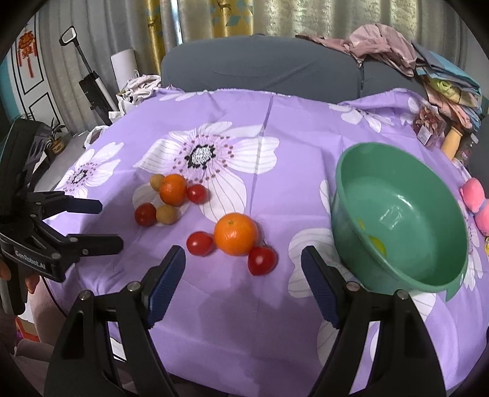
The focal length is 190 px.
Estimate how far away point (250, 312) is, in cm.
14.6
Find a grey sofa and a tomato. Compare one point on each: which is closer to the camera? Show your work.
Grey sofa: at (259, 70), depth ≈ 52.2 cm
Tomato: at (199, 243), depth ≈ 18.6 cm
Comparison: 18.6 < 52.2
Closer to the camera: tomato
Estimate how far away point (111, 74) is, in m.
0.927
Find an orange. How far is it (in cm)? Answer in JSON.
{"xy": [235, 234], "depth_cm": 17.6}
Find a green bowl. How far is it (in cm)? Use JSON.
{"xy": [397, 195], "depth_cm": 22.0}
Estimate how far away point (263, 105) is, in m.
0.439
